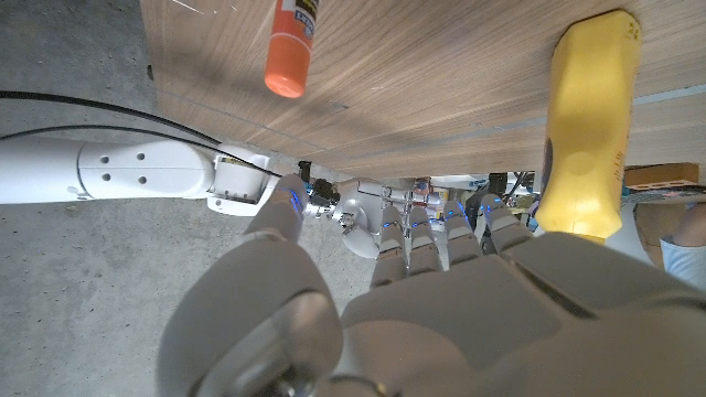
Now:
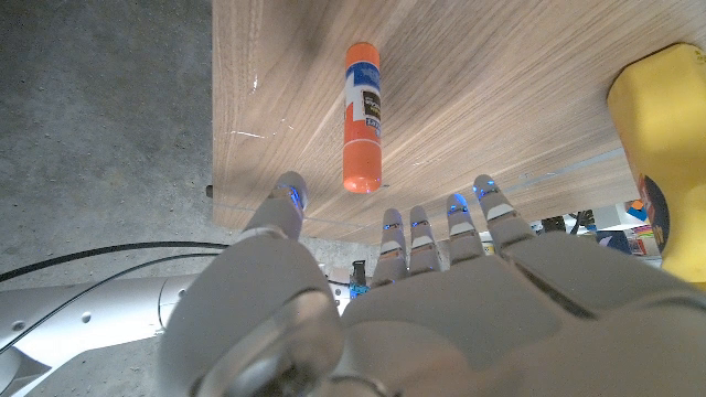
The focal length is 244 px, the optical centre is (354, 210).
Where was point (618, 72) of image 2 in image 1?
[565, 28]
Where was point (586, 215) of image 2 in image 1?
[527, 177]
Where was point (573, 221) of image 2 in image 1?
[514, 180]
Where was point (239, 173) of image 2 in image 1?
[181, 56]
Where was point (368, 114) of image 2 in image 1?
[300, 6]
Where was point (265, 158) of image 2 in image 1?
[209, 42]
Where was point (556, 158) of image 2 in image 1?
[504, 112]
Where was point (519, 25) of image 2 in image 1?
out of view
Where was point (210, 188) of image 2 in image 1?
[149, 68]
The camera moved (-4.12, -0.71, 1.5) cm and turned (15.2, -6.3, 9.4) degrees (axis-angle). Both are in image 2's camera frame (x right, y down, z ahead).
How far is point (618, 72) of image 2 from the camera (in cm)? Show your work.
Match in image 1: (565, 28)
Lens distortion: small, but non-square pixels can throw off triangulation
Depth ≈ 20.6 cm
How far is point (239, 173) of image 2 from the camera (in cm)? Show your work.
Match in image 1: (181, 56)
Lens distortion: small, but non-square pixels can throw off triangulation
Depth ≈ 39.9 cm
